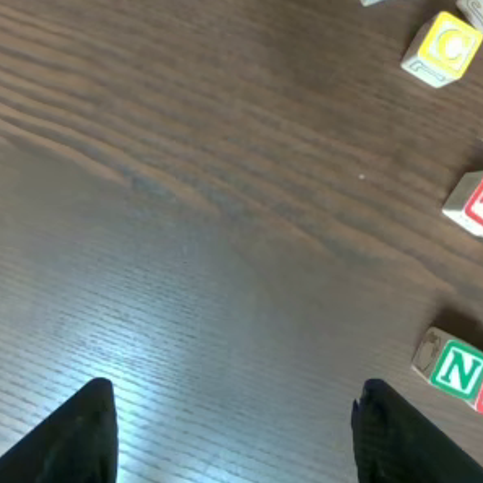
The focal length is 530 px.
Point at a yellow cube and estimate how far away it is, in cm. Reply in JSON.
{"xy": [439, 57], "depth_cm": 30.2}
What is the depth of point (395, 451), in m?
0.072
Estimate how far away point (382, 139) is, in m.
0.334
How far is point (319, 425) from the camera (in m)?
0.344
